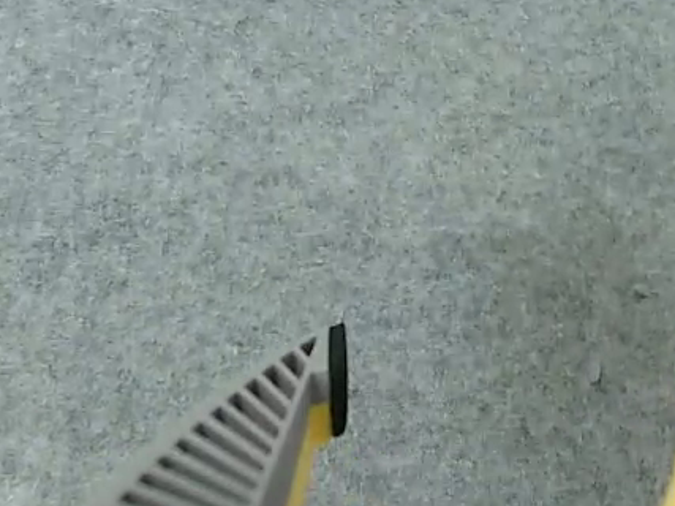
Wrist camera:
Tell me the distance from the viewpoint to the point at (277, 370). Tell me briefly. The distance between the lens and the point at (277, 370) is 11.7cm.
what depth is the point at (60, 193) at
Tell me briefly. The point at (60, 193) lies at roughly 33.7cm from the camera.
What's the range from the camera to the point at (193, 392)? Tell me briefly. The point at (193, 392) is at a depth of 32.0cm.
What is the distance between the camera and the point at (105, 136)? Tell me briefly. Relative to the camera, the point at (105, 136) sits at a depth of 34.8cm.
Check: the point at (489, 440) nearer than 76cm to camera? yes
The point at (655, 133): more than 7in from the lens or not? yes
